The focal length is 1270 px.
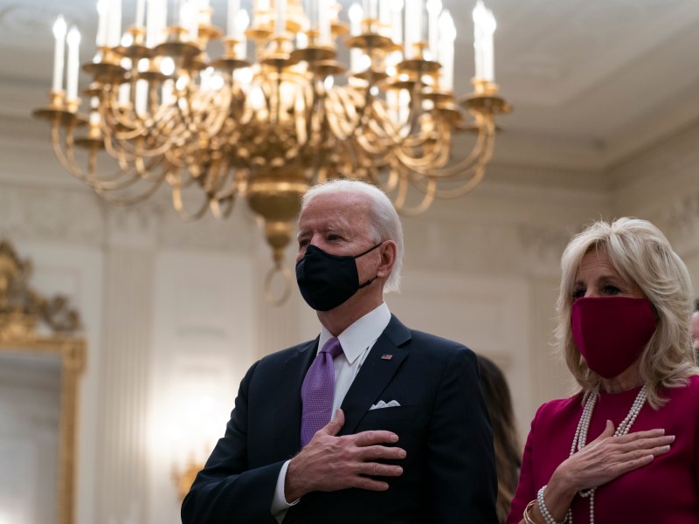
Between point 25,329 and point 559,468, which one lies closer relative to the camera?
point 559,468

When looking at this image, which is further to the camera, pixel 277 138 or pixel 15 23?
pixel 15 23

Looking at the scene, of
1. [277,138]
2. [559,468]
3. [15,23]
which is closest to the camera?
[559,468]

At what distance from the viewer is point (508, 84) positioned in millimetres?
8705

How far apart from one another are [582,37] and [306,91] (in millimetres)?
3086

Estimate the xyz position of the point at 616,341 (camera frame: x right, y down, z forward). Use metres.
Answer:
(0.54, 0.16, 2.57)

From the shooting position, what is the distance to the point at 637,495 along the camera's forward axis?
245 centimetres

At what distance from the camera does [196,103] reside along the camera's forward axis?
567 centimetres

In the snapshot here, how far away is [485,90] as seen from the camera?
5.63m

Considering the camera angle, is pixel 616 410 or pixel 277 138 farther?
pixel 277 138

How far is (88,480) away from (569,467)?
622 cm

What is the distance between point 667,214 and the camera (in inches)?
364

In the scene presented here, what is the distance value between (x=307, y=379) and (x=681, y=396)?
825 mm

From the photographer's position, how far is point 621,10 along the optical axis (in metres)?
7.68

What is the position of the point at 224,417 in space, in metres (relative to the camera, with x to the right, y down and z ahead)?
(-0.85, 1.05, 8.59)

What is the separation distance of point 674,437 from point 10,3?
19.3ft

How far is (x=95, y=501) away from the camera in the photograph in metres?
8.27

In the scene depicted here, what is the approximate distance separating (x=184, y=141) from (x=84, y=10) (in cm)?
222

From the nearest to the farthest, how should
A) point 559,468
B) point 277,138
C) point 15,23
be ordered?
1. point 559,468
2. point 277,138
3. point 15,23

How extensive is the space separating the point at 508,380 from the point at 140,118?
4.44 metres

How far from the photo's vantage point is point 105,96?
5397mm

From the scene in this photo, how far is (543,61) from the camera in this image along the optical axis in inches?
330

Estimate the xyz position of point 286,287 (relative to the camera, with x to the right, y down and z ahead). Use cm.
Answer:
(-45, 18, 900)
